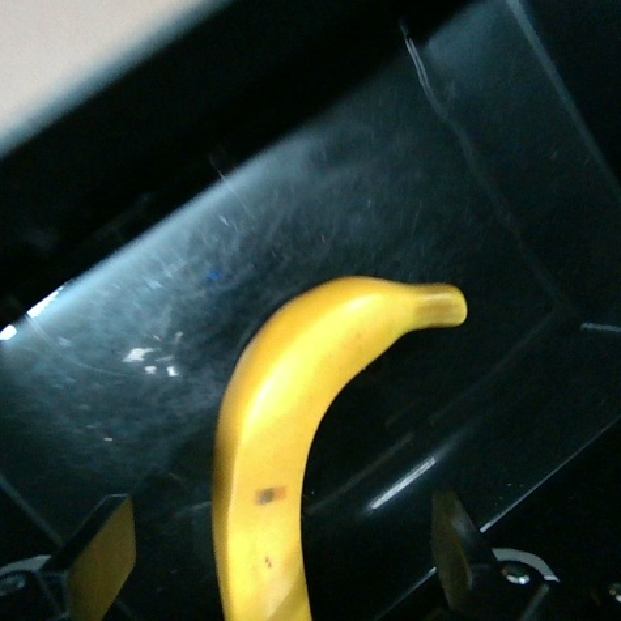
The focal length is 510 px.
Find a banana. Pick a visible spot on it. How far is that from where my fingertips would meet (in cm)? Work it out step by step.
Where the fingertips would meet: at (285, 504), depth ~ 16.4 cm
Banana: at (335, 327), depth ~ 19.0 cm
Ahead = object depth - fingertip depth = 19.0 - 16.4 = 2.6 cm
Right of the fingertips ~ 1.7 cm
Down from the fingertips ~ -5.7 cm
Total distance = sqrt(ahead**2 + right**2 + down**2) = sqrt(2.6**2 + 1.7**2 + (-5.7)**2) = 6.5 cm
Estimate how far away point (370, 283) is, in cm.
20.2
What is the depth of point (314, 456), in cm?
23.0
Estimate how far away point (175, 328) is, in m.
0.212
